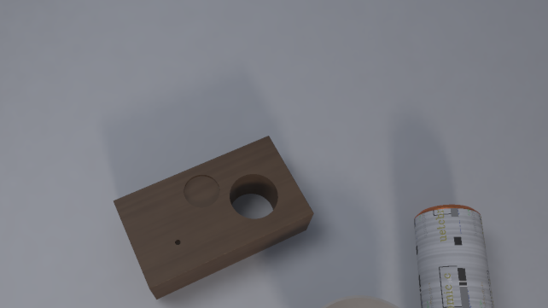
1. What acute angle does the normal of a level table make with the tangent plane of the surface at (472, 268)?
Approx. 81°.
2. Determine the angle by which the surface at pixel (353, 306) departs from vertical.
Approx. 26°.
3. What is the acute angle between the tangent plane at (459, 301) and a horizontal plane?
Approx. 18°.
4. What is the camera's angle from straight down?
Approx. 28°.
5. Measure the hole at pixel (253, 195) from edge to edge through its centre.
Approx. 4.1 centimetres.
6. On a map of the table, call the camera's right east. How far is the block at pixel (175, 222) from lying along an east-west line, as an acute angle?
Approx. 28°.
